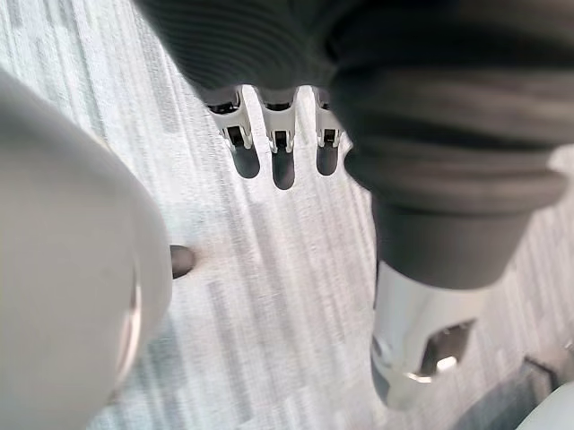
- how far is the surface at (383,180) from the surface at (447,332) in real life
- About 0.036 metres.
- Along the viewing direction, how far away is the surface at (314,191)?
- About 0.648 metres.
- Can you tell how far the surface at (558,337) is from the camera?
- About 0.978 metres.
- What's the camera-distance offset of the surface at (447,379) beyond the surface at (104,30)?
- About 0.263 metres.
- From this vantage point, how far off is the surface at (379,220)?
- About 0.065 metres.
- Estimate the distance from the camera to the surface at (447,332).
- About 0.059 metres.
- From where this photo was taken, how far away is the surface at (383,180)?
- About 0.057 metres.
